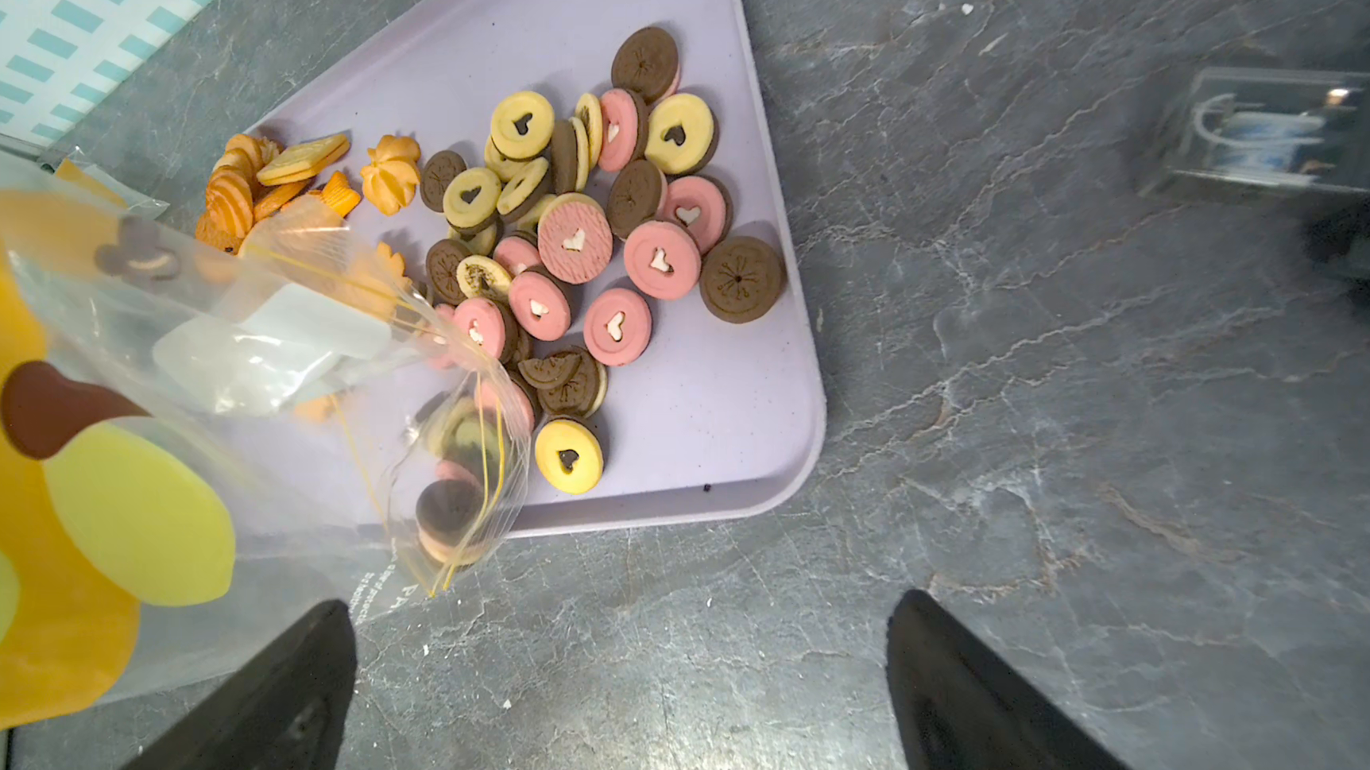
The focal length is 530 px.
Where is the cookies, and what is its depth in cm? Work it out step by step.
Location: (589, 238)
Endpoints: (539, 252), (608, 226)
Span in pixels = sqrt((608 - 539)^2 + (252 - 226)^2) = 74 px
Actual span ≈ 3.1 cm
Distance from the camera = focal length * actual span / span in pixels = 530 * 3.1 / 74 = 22.2 cm
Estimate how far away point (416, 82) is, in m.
0.313
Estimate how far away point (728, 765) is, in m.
0.193
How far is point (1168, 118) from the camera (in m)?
0.149
